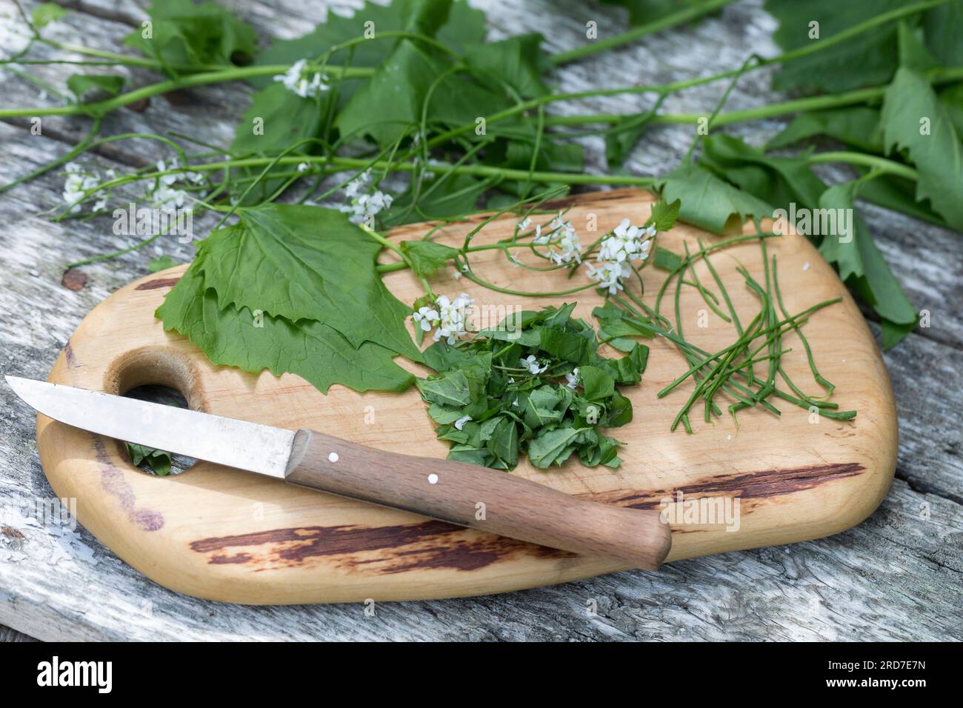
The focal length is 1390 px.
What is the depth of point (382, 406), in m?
0.44
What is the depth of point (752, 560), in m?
0.44
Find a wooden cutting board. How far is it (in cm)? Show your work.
Pixel: (452, 560)
Endpoints: (54, 484), (892, 409)
Size in pixels = sqrt((892 - 54)^2 + (484 - 409)^2) = 841 px
Physical size: about 26.3 cm
Distance from the camera = focal length * physical size / size in pixels = 1390 * 26.3 / 841 = 43.5 cm
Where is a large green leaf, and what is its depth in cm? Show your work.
Pixel: (275, 342)
Endpoints: (162, 305), (408, 384)
Size in pixels = sqrt((408 - 162)^2 + (384 - 305)^2) = 258 px
Physical size: about 8.3 cm
Distance from the camera = focal length * physical size / size in pixels = 1390 * 8.3 / 258 = 44.7 cm
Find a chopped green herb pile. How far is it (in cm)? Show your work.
Pixel: (530, 393)
Endpoints: (422, 397), (639, 380)
Size in pixels = sqrt((639 - 422)^2 + (397 - 380)^2) = 218 px
Physical size: about 6.8 cm
Distance from the camera = focal length * physical size / size in pixels = 1390 * 6.8 / 218 = 43.4 cm
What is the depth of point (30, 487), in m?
0.43
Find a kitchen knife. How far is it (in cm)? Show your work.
Pixel: (367, 472)
Endpoints: (10, 385), (670, 544)
Size in pixels = sqrt((670 - 10)^2 + (544 - 385)^2) = 679 px
Physical size: about 20.1 cm
Distance from the camera = focal length * physical size / size in pixels = 1390 * 20.1 / 679 = 41.1 cm
